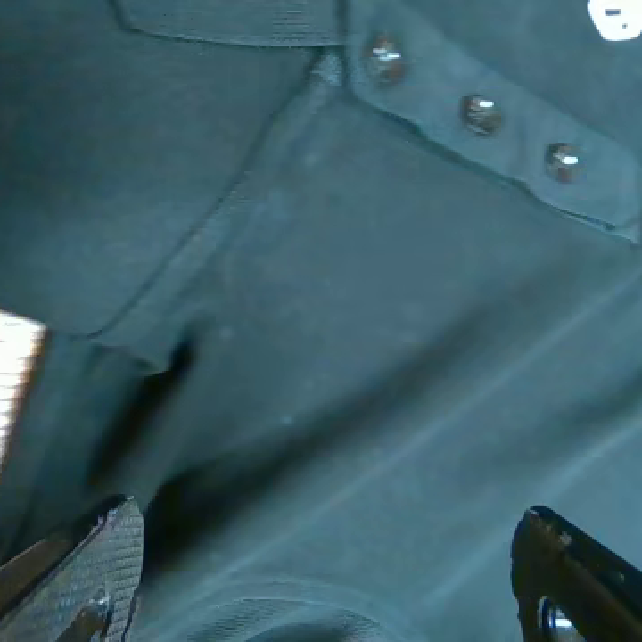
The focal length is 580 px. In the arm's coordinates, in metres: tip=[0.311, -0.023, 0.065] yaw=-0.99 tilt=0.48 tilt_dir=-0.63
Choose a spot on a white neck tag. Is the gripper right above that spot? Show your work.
White neck tag: at (621, 27)
Spot straight below the gripper: (208, 372)
Gap right in the picture ≈ 0.145 m
Gap up in the picture ≈ 0.100 m
Picture right, in the arm's axes = (cos(yaw), sin(yaw)) = (cos(-0.99), sin(-0.99)) = (0.549, -0.836)
Picture up, in the arm's axes = (-sin(yaw), cos(yaw)) = (0.836, 0.549)
Move = gap right × picture right + gap up × picture up = 0.145 × (0.549, -0.836) + 0.100 × (0.836, 0.549) = (0.163, -0.066) m
New position = tip + move = (0.311, -0.023) + (0.163, -0.066) = (0.474, -0.089) m
Distance to move = √(0.163² + (-0.066)²) = 0.176 m
Lined up (within 0.02 m)? 0.176 ≥ 0.02, so no
